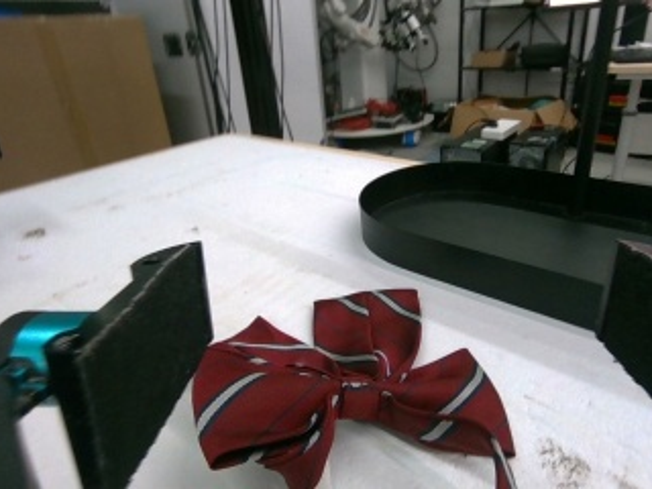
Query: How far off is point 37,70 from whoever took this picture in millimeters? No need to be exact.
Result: Roughly 1658 mm.
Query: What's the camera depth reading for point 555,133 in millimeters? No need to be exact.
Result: Roughly 1733 mm.
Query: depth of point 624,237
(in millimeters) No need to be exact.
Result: Roughly 307 mm.
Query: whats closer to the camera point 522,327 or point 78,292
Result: Point 522,327.
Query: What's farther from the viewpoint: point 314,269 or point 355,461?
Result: Point 314,269.
